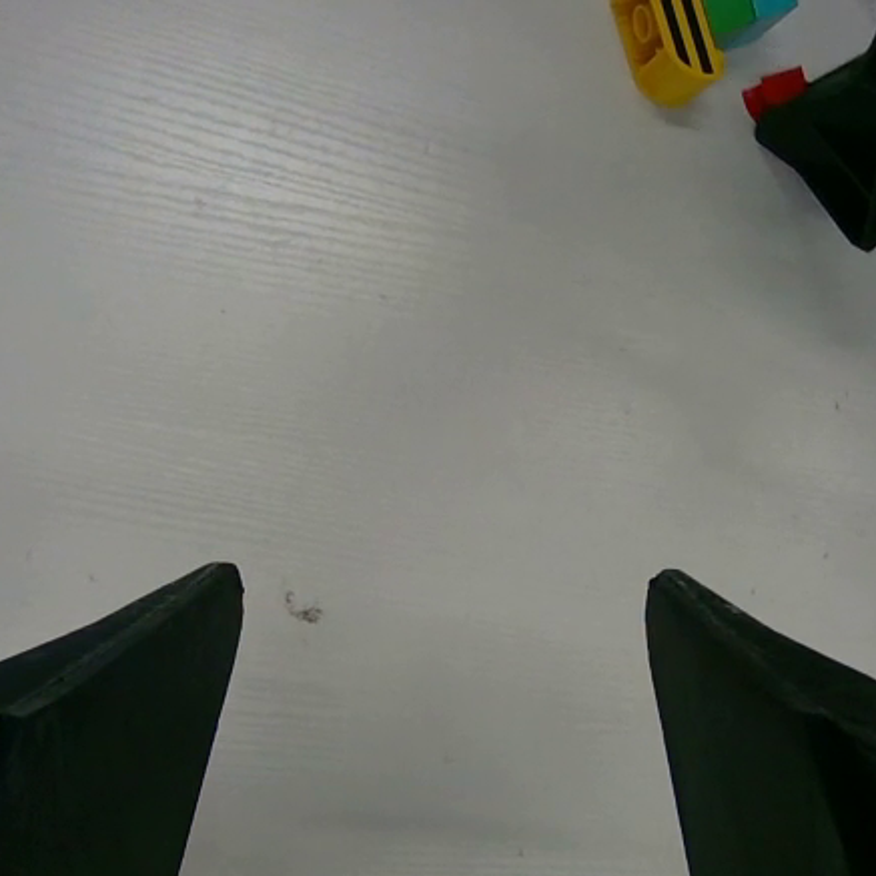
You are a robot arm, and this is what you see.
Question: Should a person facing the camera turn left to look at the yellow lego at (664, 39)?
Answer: Yes.

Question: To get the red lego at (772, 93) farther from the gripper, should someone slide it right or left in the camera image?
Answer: Right.

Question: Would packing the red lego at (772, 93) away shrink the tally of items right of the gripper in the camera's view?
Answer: Yes.

